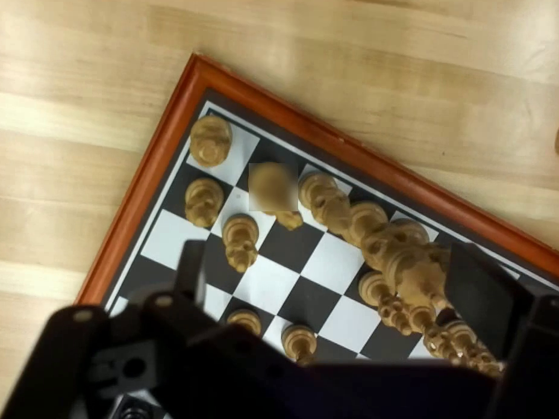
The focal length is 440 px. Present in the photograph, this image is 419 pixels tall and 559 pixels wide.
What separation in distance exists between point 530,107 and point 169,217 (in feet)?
0.95

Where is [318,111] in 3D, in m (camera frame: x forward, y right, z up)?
(0.337, 0.029, 0.074)

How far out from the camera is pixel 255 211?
332mm

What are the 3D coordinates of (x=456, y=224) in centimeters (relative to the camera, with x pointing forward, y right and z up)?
(35.4, 13.7, -1.2)

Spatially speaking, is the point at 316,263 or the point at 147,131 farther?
the point at 316,263

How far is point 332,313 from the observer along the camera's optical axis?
36.1 cm

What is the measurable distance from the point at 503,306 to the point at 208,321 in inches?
3.37

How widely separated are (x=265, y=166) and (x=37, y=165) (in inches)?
6.87

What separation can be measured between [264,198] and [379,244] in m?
0.08

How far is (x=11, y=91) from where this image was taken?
1.008 feet

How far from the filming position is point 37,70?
1.004 feet

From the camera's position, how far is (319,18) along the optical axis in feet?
1.05

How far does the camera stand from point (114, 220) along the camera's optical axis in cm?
32.9

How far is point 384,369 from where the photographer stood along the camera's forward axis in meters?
0.10

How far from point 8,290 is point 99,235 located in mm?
91

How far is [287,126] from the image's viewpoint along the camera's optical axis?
320 mm

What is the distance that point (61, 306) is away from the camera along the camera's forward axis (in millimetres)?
356

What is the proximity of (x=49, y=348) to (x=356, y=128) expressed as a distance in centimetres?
28.9

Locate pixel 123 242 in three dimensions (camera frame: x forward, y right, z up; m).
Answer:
(0.329, -0.119, -0.025)

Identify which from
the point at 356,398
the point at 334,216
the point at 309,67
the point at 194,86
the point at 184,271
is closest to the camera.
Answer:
the point at 356,398

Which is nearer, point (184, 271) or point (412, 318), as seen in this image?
point (184, 271)

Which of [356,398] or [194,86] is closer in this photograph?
[356,398]

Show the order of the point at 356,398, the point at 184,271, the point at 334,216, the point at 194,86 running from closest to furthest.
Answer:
the point at 356,398
the point at 184,271
the point at 334,216
the point at 194,86
